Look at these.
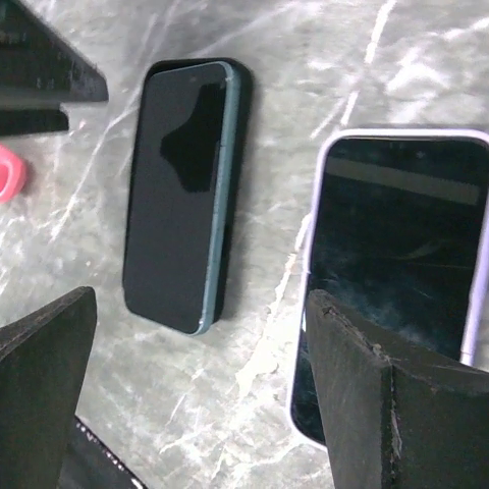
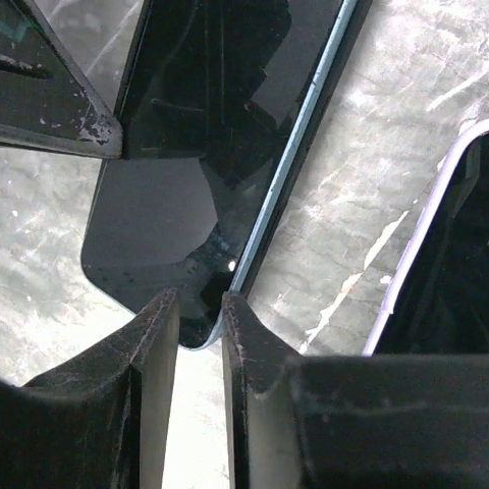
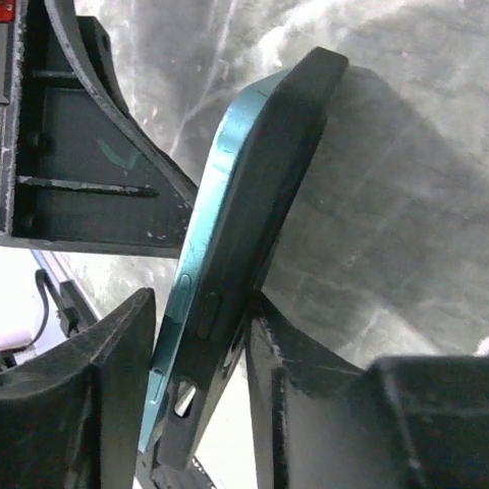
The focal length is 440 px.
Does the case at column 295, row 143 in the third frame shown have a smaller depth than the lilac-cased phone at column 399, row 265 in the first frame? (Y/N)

Y

